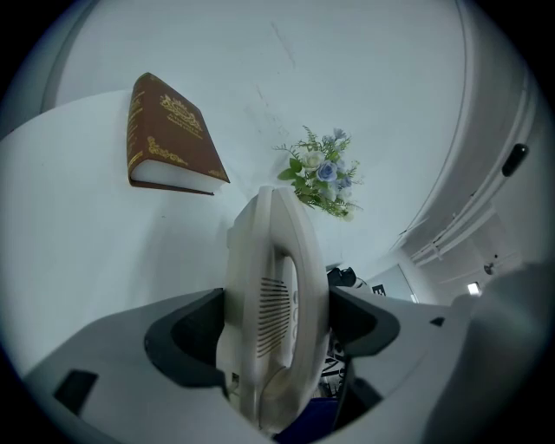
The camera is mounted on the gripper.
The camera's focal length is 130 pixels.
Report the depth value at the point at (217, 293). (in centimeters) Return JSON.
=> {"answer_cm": 9.4}
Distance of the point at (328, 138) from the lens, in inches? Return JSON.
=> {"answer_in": 9.8}
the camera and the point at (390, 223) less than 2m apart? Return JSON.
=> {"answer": true}
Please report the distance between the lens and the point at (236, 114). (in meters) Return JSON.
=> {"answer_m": 0.274}
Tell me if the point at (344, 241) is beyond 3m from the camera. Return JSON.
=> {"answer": false}
